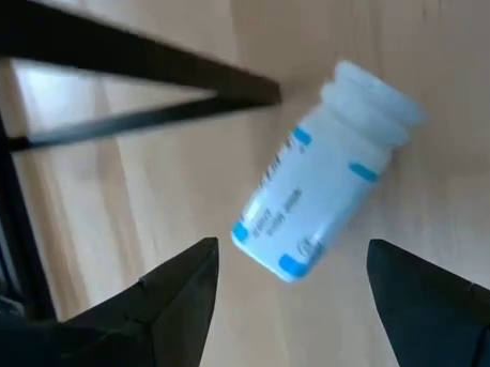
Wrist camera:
Does the white bottle fit in 7 cm of space side to side?
[A] Yes
[B] No
A
Compute the real length of the white bottle.
[A] 8 cm
[B] 12 cm
A
Depth of the white bottle from the viewer?
[A] 12 cm
[B] 8 cm
A
